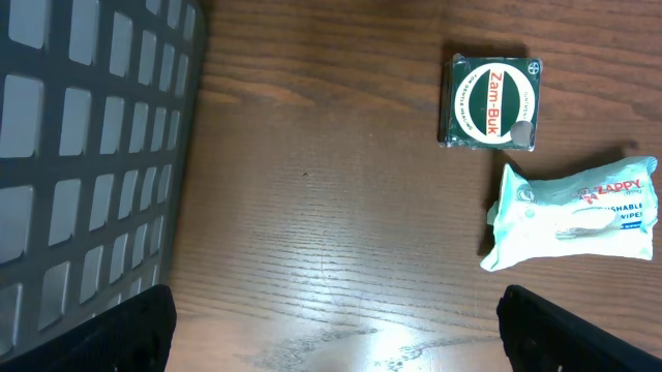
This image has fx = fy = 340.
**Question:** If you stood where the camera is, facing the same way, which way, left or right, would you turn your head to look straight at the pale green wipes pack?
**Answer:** right

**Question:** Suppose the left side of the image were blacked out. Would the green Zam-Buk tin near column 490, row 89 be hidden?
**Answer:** no

